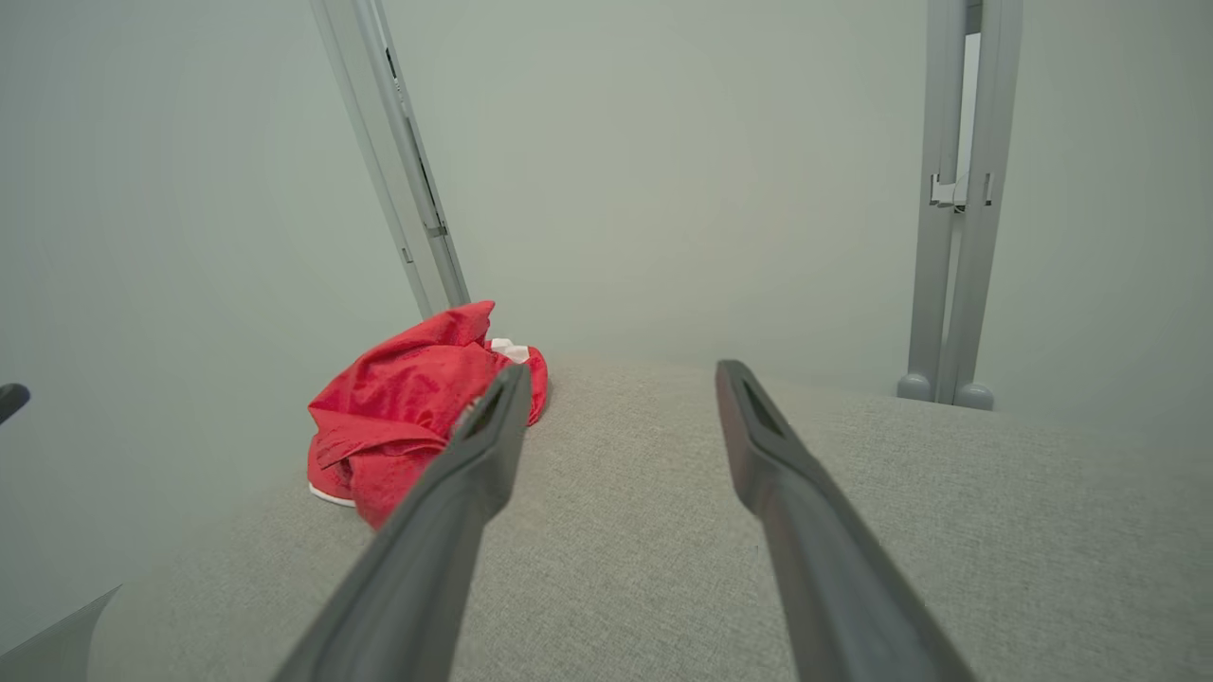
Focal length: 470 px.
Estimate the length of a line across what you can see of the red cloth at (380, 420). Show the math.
True size ≈ 21.9 cm
Endpoints: (323, 492), (475, 303)
Size in pixels = √((475 − 323)² + (492 − 303)²) = 243 px
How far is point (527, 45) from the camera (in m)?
0.796
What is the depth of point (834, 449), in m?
0.331
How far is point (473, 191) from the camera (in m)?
1.030
